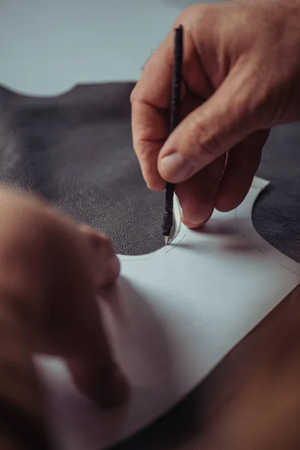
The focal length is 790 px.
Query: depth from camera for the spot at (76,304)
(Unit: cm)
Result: 37 cm
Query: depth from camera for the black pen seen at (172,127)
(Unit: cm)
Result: 44 cm
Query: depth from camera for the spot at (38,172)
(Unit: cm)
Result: 56 cm
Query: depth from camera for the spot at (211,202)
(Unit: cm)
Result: 48 cm
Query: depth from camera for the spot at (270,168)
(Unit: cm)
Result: 57 cm
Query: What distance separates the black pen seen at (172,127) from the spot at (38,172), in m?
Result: 0.15 m
